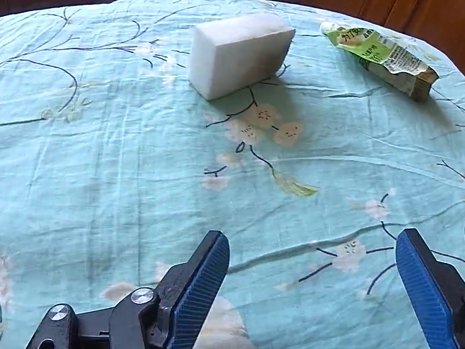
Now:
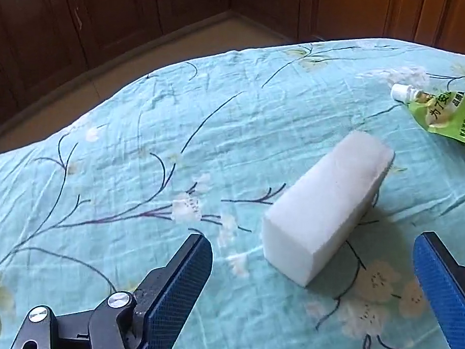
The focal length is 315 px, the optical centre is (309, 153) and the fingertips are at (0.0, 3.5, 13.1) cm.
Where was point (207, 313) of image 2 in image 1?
[134, 103]
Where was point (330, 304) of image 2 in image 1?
[223, 117]
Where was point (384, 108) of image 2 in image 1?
[311, 33]
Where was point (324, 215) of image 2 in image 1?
[230, 35]
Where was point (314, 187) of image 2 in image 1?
[229, 25]
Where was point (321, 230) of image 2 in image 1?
[225, 38]
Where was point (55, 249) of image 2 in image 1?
[42, 60]
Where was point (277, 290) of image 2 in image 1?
[188, 98]
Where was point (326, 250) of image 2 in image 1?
[227, 53]
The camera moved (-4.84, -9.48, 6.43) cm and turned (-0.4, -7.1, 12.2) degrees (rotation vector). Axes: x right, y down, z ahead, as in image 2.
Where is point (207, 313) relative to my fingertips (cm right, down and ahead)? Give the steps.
In image 1: (134, 103)
Lens distortion: too large to triangulate
Depth: about 14.2 cm
Right of the camera: about -5.3 cm
Down from the camera: about 8.2 cm
From the fingertips = (right, down, depth) - fingertips = (-5.3, 8.2, 14.2) - (0.0, 3.5, 13.1) = (-5.3, 4.7, 1.1) cm
If I closed now, would that point be between the fingertips? no
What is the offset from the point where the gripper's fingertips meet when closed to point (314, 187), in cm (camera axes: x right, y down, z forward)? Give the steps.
In image 1: (229, 25)
Lens distortion: too large to triangulate
Depth: about 14.0 cm
Right of the camera = (x - centre x) * depth / focal length = (314 - 309) * 14.0 / 315 = 0.2 cm
Down from the camera = (y - centre y) * depth / focal length = (187 - 153) * 14.0 / 315 = 1.5 cm
From the fingertips = (right, down, depth) - fingertips = (0.2, 1.5, 14.0) - (0.0, 3.5, 13.1) = (0.2, -2.0, 0.9) cm
If I closed now, would that point be between the fingertips? maybe
